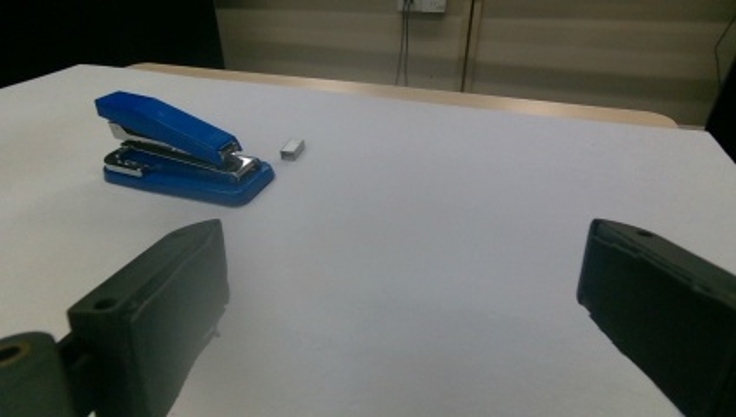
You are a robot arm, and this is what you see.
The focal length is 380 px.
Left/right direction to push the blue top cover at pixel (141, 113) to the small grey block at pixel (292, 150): right.
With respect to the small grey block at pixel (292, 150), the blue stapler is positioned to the left in the frame.
